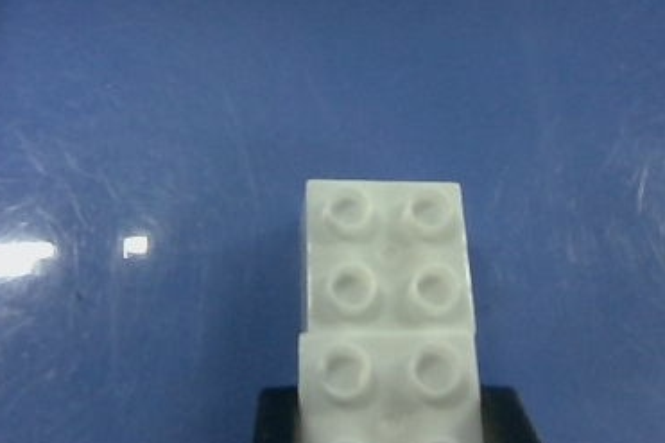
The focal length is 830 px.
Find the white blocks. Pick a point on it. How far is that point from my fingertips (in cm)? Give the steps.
Where the fingertips would meet: pixel (387, 440), depth: about 16.0 cm
White blocks: pixel (386, 356), depth: about 15.0 cm
Ahead = object depth - fingertip depth = 15.0 - 16.0 = -1.0 cm
Right of the fingertips: about -0.1 cm
Down from the fingertips: about -1.9 cm
Straight-line distance = sqrt(ahead^2 + right^2 + down^2) = sqrt((-1.0)^2 + (-0.1)^2 + (-1.9)^2) = 2.1 cm
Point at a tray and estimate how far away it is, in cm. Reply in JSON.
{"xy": [108, 160], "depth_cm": 18.9}
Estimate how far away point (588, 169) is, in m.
0.200
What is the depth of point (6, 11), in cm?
20.6
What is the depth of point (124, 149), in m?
0.191
